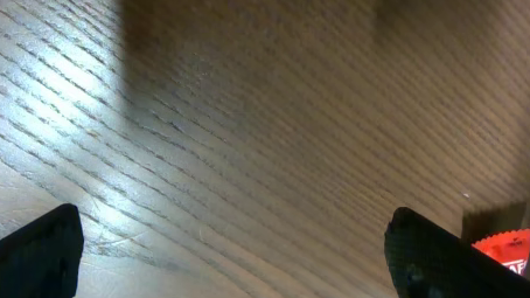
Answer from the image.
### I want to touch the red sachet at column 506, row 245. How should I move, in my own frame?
Right by 136mm / down by 75mm / forward by 62mm.

